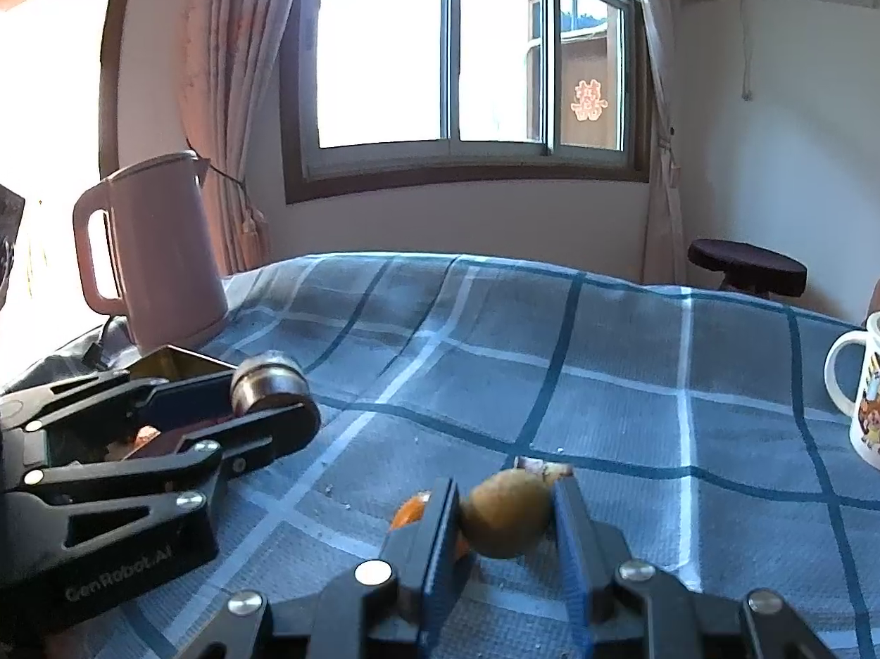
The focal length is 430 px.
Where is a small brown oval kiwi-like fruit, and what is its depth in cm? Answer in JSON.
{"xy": [504, 516], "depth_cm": 10.9}
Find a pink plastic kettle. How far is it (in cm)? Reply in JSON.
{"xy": [163, 266], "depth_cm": 36.1}
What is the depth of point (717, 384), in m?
0.32
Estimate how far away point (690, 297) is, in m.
0.36
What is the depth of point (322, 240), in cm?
117.4
